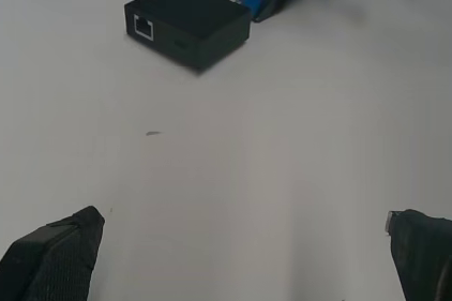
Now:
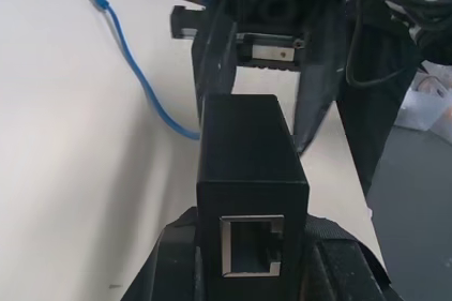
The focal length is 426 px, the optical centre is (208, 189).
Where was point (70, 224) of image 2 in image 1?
[105, 79]
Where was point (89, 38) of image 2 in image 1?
out of view
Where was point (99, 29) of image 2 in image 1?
out of view
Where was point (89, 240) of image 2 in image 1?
[124, 93]
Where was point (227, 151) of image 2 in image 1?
on the gripper
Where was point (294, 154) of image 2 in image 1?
on the gripper
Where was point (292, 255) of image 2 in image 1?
on the gripper
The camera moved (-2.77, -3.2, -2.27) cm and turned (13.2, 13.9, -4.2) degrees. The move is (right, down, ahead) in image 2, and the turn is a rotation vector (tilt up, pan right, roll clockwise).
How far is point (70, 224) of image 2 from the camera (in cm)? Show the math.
Same point in image 1: (105, 79)
Lens distortion: small
With the camera's turn undone = (105, 79) rotated by (-13.2, -13.9, 4.2) degrees = (-2, 163)
Parallax in x = -2 - 70 = -72 px
Pixels from centre = -2 - 208 = -210 px
Depth = (focal length * move right - pixels from centre * move ahead) / parallax = (426 * (-2.77) - (-210) * (-2.27)) / (-72) = (-1180.02 - 476.7) / (-72) = -1656.72 / (-72) = 23.0 cm
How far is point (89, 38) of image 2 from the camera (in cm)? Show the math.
Same point in image 1: out of view, so can't triangulate
Depth by eye ~ 41.6 cm
